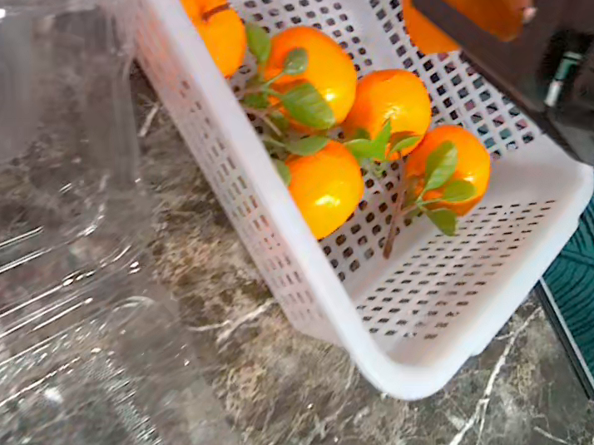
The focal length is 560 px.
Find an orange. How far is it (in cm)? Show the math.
Position in the image: (324, 175)
Edge pixels: (311, 153), (346, 219)
Apparent size = √((346 - 311)² + (219 - 153)²) = 75 px
Actual size ≈ 4.0 cm
Depth = focal length · actual size / apparent size = 560 · 4.0 / 75 = 29.9 cm
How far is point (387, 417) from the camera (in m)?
0.37
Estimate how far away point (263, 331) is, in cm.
33.4
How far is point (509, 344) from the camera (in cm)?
45.9
